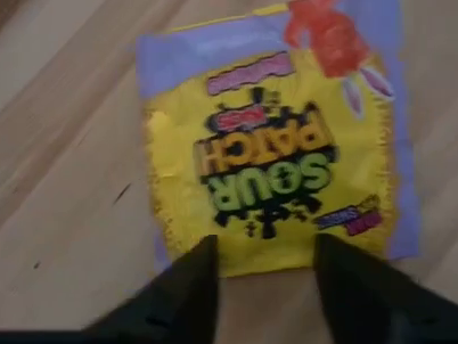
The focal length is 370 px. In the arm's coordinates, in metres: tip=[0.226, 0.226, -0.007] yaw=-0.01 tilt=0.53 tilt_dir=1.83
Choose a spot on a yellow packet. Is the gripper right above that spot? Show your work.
Yellow packet: at (260, 253)
Where the gripper would land: (263, 252)
Gap right in the picture ~ 0.000 m
Gap up in the picture ~ 0.000 m
Picture right, in the arm's axes = (cos(yaw), sin(yaw)) = (cos(-0.01), sin(-0.01)) = (1.000, -0.010)
Picture up, in the arm's axes = (-sin(yaw), cos(yaw)) = (0.010, 1.000)
Move = gap right * picture right + gap up * picture up = 0.000 * (1.000, -0.010) + 0.000 * (0.010, 1.000) = (0.000, 0.000) m
Goal = tip + move = (0.226, 0.226) + (0.000, 0.000) = (0.226, 0.226) m
Distance to move = sqrt(0.000**2 + 0.000**2) = 0.000 m
Lined up (within 0.02 m)? 0.000 < 0.02, so yes
